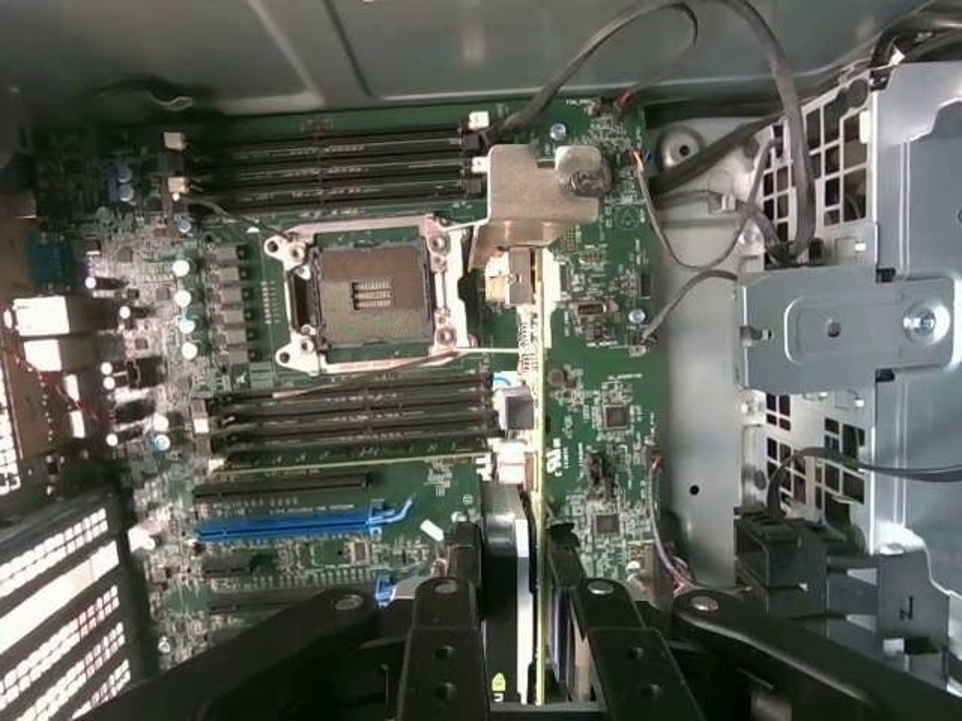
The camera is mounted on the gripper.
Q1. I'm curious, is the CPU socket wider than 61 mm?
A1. Yes

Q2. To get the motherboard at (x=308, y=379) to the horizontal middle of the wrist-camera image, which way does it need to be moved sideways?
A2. right

